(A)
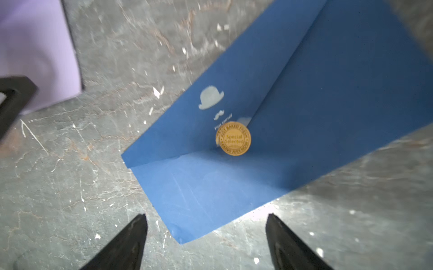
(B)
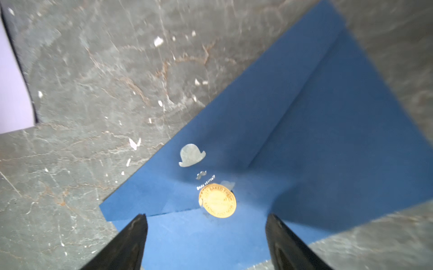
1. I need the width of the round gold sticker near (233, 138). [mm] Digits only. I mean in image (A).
27
